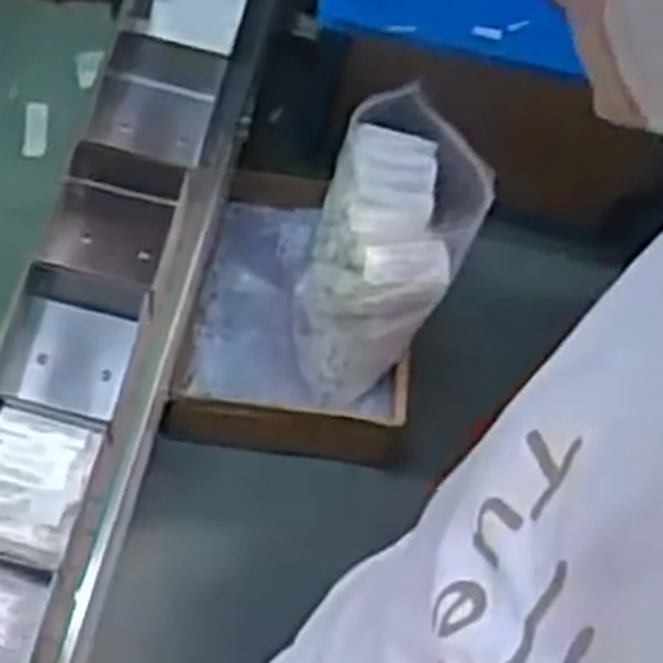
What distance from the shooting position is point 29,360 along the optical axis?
1195 mm

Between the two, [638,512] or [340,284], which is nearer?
[638,512]

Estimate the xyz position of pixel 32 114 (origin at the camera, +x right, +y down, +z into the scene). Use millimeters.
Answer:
(-427, -311, 1630)

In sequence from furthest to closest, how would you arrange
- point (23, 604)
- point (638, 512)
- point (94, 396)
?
1. point (94, 396)
2. point (23, 604)
3. point (638, 512)

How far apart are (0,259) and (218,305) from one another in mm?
343

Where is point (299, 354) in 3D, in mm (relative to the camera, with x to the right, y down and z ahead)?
(-41, 29, 1463)

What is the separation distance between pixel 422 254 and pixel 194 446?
0.391 metres

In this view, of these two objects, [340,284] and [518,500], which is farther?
[340,284]

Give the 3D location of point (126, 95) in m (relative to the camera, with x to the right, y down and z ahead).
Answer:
(-0.239, -0.273, 1.337)

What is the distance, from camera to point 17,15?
174.1cm

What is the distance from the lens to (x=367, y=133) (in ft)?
4.297

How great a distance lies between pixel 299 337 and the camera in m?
1.462

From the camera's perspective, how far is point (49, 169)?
1.607 meters

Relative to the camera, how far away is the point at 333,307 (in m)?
1.326

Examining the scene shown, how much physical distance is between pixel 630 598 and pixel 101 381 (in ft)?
3.247

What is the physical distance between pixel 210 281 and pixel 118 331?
285mm

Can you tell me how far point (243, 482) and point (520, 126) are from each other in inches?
27.02

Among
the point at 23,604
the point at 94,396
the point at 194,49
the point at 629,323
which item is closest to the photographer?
the point at 629,323

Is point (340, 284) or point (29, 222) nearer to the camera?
point (340, 284)

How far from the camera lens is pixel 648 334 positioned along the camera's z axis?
1.017ft

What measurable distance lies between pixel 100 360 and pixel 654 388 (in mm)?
976

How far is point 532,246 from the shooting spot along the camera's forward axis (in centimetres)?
167.2

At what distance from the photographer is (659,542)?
0.860 feet
